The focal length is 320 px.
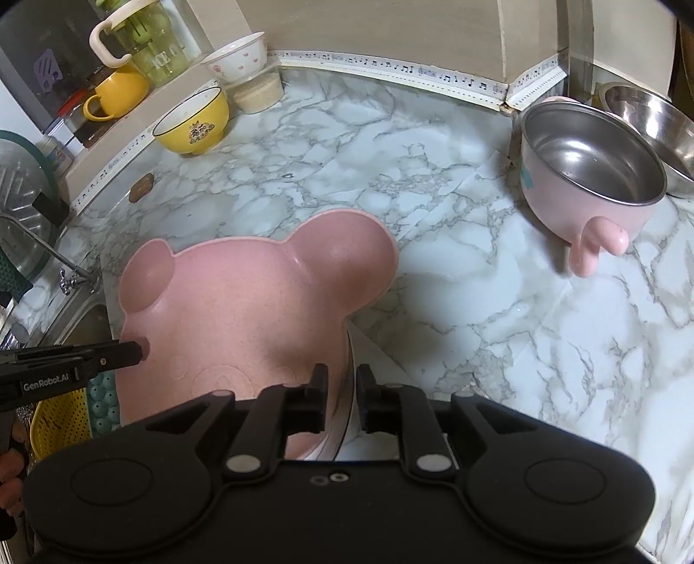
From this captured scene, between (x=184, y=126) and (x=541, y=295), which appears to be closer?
(x=541, y=295)

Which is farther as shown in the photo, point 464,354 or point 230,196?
point 230,196

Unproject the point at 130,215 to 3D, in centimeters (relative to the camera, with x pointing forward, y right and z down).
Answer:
(43.9, -34.3, -13.0)

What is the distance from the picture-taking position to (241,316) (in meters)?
0.206

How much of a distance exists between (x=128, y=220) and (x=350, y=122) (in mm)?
374

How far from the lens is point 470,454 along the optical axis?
0.066 metres

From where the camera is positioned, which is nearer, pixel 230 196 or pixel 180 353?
pixel 180 353

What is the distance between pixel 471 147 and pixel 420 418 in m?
0.301

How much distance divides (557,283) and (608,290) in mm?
47

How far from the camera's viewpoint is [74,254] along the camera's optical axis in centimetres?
45.7

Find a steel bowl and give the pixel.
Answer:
(646, 116)

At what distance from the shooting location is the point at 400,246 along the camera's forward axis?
0.254m

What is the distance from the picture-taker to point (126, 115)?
412mm

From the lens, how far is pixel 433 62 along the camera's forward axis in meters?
0.258

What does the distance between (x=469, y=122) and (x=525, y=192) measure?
109mm

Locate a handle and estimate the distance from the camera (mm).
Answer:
[607,236], 129 mm

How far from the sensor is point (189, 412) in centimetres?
7.8

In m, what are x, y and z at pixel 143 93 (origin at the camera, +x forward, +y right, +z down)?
(0.409, -0.347, -0.356)

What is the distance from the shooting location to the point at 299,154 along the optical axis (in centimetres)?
36.0
